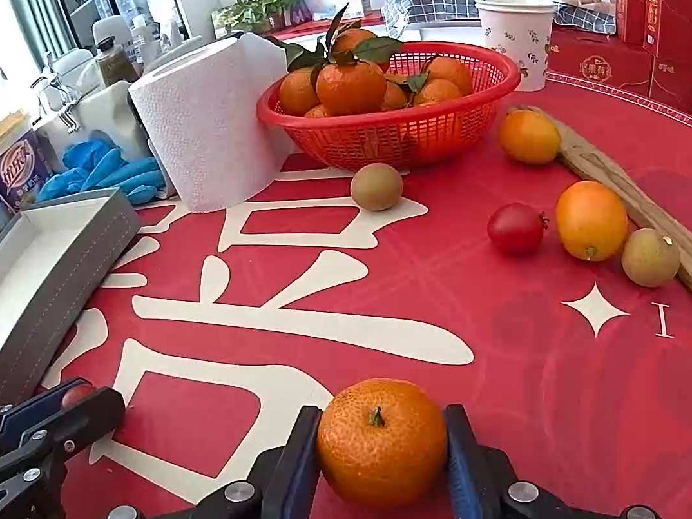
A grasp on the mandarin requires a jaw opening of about 3.4 centimetres.
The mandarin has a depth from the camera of 9.3 centimetres.
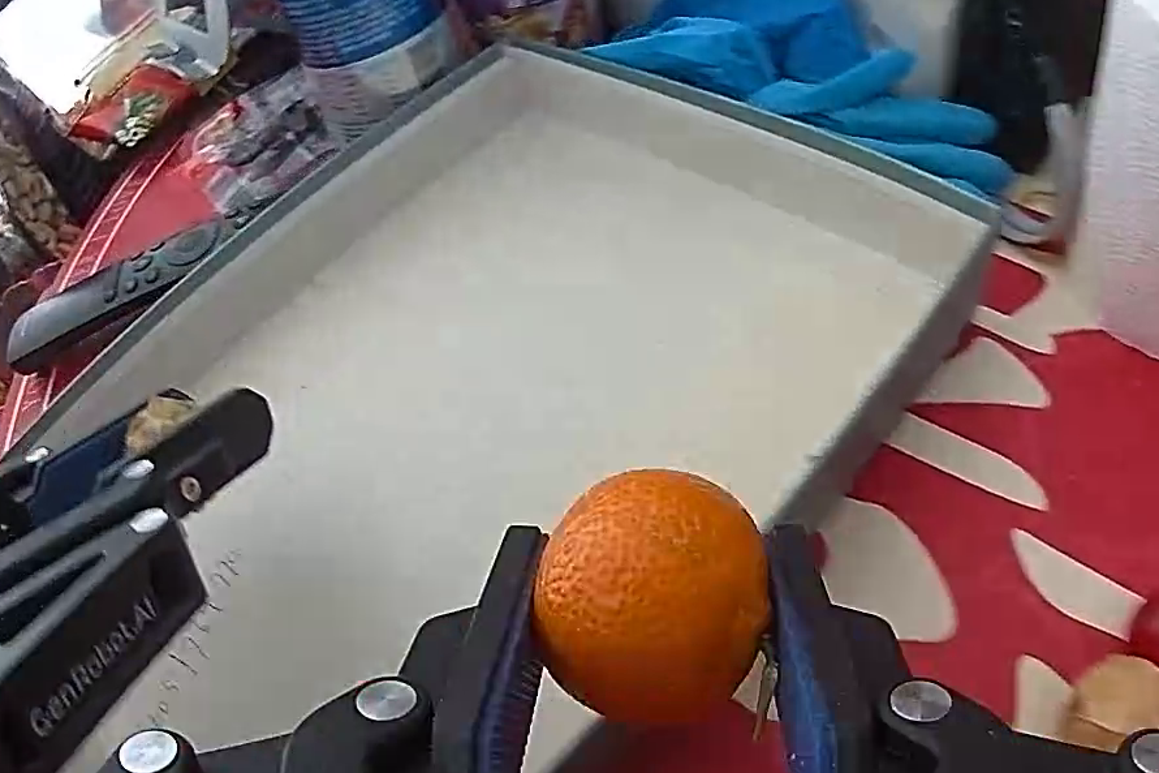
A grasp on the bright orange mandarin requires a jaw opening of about 3.2 centimetres.
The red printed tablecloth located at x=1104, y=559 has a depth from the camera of 17.0 centimetres.
